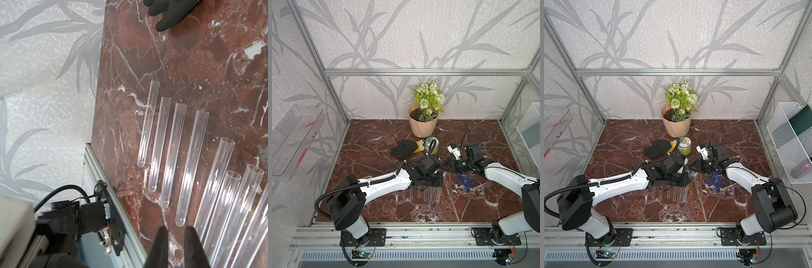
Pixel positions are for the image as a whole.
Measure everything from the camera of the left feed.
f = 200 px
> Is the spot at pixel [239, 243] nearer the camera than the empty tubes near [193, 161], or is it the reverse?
spot at pixel [239, 243]
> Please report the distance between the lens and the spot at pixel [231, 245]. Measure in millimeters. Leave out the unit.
198
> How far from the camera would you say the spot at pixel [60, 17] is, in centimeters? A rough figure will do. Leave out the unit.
63
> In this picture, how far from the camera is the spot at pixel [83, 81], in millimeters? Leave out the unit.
710
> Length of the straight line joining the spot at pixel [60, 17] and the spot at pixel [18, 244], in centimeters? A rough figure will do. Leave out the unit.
67
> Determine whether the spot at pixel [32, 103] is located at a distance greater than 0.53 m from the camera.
yes
